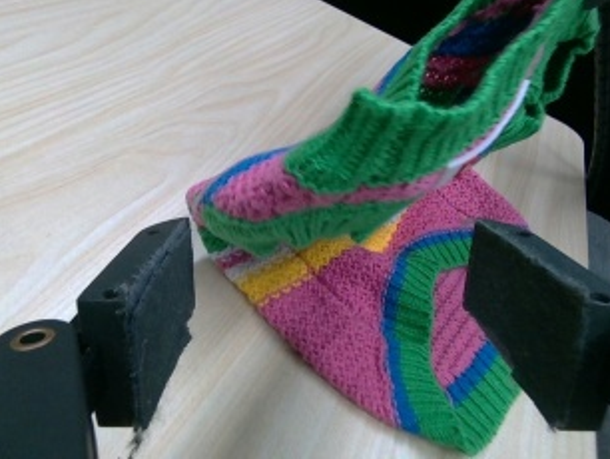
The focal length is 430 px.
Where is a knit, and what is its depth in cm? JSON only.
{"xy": [266, 206], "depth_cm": 13.5}
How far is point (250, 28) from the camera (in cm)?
36.8
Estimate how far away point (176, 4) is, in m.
0.360
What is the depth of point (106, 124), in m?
0.234
